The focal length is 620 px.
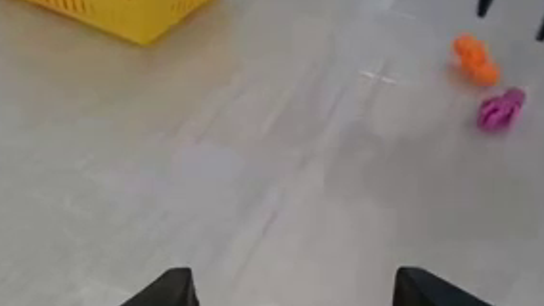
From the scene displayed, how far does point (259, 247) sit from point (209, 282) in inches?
1.14

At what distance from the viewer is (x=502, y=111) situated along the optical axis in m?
0.352

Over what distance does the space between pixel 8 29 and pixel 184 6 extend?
0.107 metres

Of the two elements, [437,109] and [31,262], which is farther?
[437,109]

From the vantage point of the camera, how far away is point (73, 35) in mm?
372

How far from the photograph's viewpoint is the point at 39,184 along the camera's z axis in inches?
10.99

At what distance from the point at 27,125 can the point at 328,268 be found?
0.167 m

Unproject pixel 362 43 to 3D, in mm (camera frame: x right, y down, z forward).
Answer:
(58, -70, 409)

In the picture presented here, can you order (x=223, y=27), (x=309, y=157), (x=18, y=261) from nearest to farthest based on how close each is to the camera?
(x=18, y=261) → (x=309, y=157) → (x=223, y=27)

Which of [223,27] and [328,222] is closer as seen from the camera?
[328,222]

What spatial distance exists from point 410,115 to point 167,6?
0.153 metres

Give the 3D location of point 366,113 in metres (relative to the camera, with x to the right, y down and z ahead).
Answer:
(0.052, -0.021, 0.351)

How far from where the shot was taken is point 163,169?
0.297 m

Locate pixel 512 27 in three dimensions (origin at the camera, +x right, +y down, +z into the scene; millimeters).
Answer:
(168, -88, 451)

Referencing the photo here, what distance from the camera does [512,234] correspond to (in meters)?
0.294

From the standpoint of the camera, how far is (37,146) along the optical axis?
297mm

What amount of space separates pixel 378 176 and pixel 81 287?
0.153m

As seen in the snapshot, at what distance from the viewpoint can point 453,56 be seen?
41.0 cm

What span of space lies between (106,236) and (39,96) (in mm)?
106

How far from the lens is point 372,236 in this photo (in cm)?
28.2

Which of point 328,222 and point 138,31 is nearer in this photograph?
point 328,222

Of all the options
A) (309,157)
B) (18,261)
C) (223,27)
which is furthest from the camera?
(223,27)

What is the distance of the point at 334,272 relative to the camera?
0.264 metres
